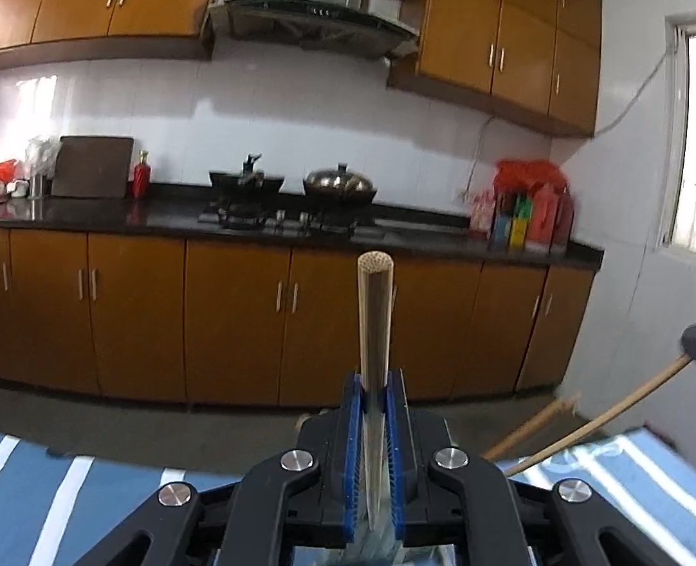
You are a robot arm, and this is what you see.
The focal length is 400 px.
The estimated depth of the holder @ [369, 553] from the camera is 1.1 ft.
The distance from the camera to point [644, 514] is 1.3 ft.
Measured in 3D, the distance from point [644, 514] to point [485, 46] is 6.0 ft.
